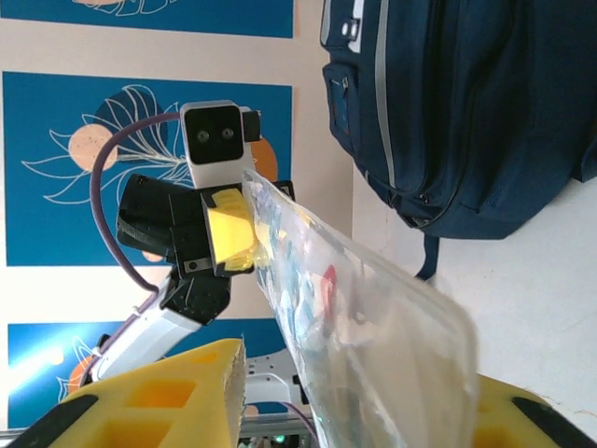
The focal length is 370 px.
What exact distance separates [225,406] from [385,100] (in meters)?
0.317

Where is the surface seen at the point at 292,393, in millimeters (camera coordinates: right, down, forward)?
(-6, 235, 508)

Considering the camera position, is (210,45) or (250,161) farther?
(210,45)

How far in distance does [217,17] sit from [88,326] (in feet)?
2.449

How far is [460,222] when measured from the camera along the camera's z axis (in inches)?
12.04

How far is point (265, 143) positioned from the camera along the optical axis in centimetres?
83.8

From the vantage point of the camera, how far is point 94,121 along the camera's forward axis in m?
0.792

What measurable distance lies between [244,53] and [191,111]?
647 millimetres

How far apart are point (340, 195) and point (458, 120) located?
61.2 cm

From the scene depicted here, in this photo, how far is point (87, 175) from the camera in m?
0.795

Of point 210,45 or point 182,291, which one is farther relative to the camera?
point 210,45

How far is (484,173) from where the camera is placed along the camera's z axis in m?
0.250

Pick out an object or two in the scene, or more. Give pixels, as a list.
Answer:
- pouch [373,327]

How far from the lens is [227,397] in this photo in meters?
0.074

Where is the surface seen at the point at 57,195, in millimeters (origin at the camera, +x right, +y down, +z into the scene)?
(-520, -62, 790)

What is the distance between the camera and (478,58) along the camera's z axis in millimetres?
229

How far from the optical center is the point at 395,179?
1.233ft

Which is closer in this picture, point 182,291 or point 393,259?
point 182,291
